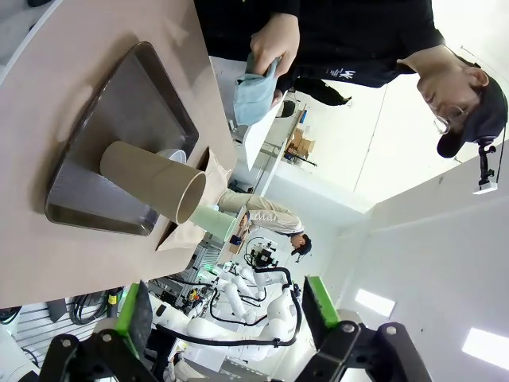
Is the tan cup at column 170, row 186's width under 12 cm? Write 1 for yes and 0 for no. 1
What is the distance between the camera and the tan cup at column 170, row 186 in cm? No need to be exact. Leave out the unit. 38
